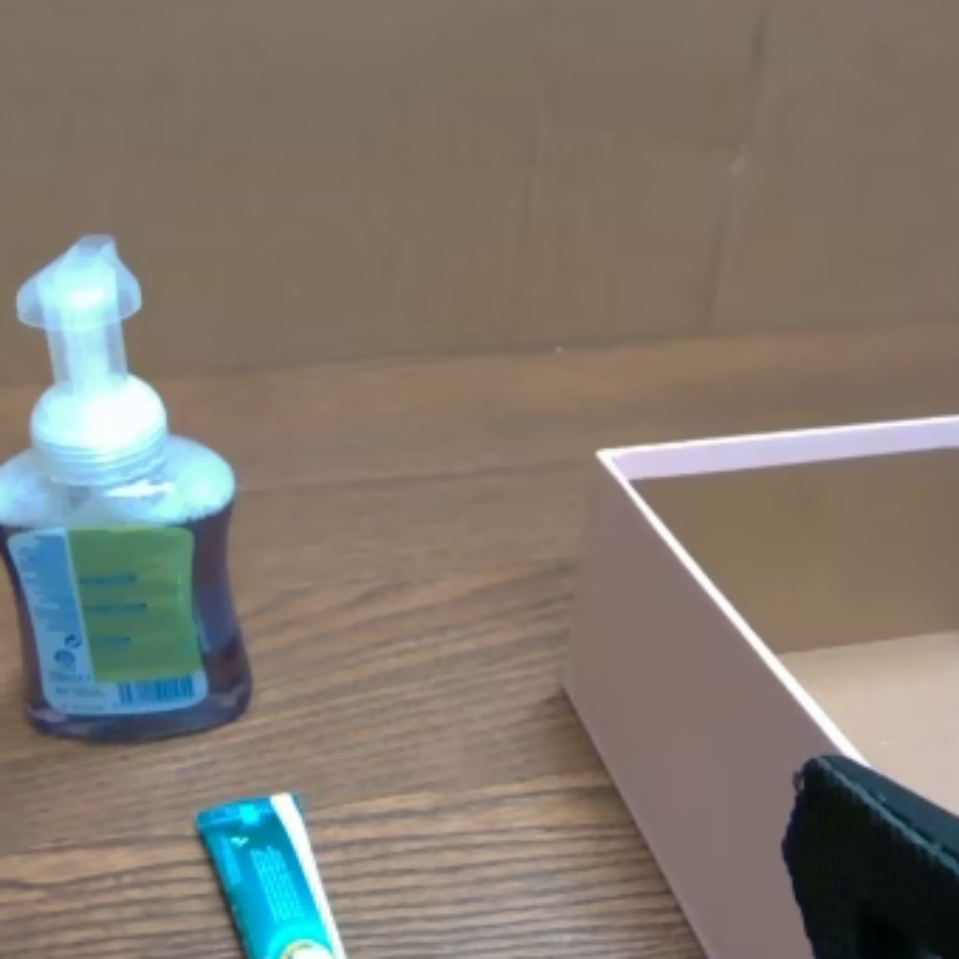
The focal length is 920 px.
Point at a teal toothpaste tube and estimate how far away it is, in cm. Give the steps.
Position in the image: (275, 878)
Edge pixels: (227, 902), (319, 874)
Apparent size = sqrt((319 - 227)**2 + (902 - 874)**2) = 96 px
Actual size ~ 2.8 cm
Depth = focal length * actual size / apparent size = 920 * 2.8 / 96 = 26.8 cm
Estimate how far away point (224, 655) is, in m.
0.322
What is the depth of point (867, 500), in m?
0.330
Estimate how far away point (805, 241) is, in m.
0.647
